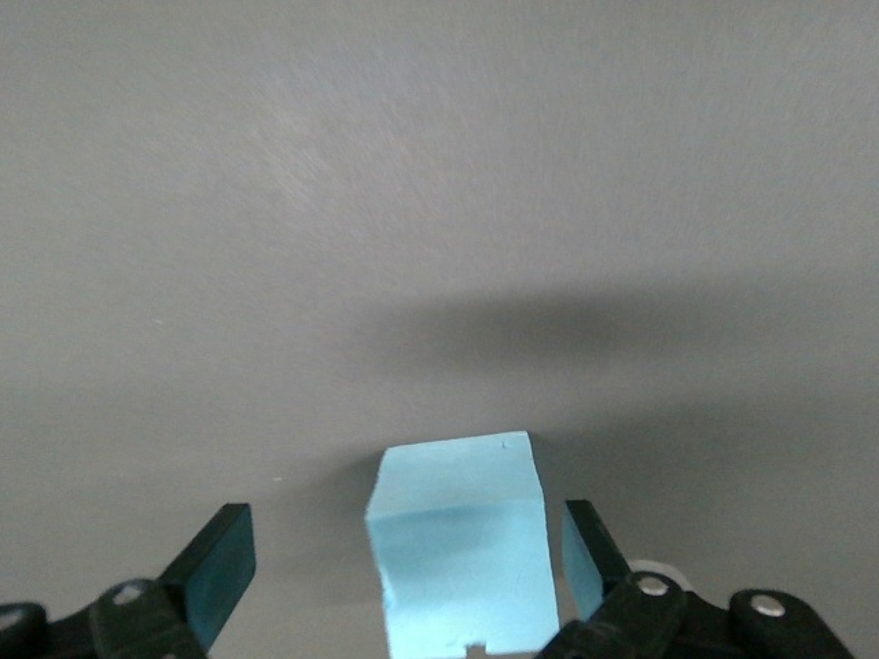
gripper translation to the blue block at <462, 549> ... Right 1.6 centimetres, then down 0.8 centimetres, then forward 0.7 centimetres.
